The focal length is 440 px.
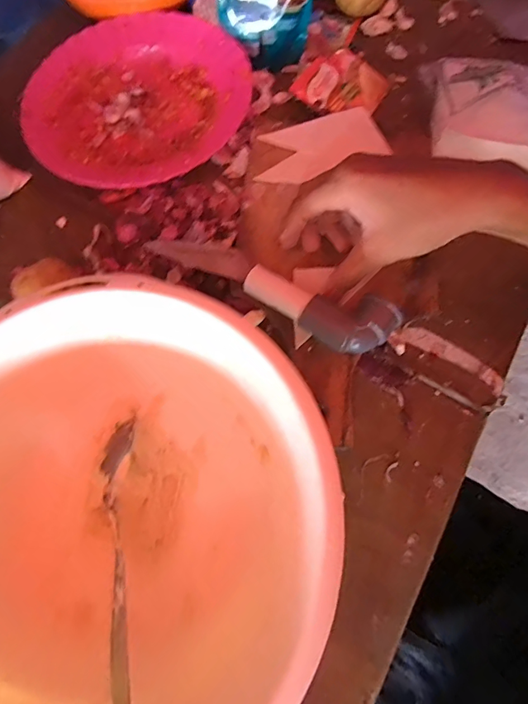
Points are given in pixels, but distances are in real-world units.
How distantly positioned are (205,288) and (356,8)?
362mm

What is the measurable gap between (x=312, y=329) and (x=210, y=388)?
0.277 feet

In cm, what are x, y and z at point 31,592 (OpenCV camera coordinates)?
(-14.6, 14.9, 28.1)

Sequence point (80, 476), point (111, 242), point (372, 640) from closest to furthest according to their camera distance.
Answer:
point (372, 640) → point (80, 476) → point (111, 242)

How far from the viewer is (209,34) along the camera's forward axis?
416 millimetres

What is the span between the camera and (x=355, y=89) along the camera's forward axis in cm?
41.6

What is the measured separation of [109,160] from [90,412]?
23.4cm

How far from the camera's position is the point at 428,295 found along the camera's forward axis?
0.353 metres

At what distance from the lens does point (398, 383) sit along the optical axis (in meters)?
0.339

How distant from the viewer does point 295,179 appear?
377 mm

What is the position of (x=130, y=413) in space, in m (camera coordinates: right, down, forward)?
(-0.099, 0.044, 0.323)

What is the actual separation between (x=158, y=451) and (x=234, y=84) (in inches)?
13.50

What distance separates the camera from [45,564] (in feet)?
0.964

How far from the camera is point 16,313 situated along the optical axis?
0.841ft

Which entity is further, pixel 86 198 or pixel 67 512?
pixel 86 198

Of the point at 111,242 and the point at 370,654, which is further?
the point at 111,242

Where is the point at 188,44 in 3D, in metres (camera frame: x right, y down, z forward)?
(-0.078, -0.319, 0.423)

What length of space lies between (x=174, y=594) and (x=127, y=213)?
0.298 metres

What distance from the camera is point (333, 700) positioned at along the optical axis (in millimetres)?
281

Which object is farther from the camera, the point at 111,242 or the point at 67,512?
the point at 111,242

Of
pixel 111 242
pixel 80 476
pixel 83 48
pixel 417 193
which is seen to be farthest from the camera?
pixel 83 48

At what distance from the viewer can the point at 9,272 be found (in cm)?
37.0

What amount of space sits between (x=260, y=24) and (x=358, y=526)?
45.0 cm
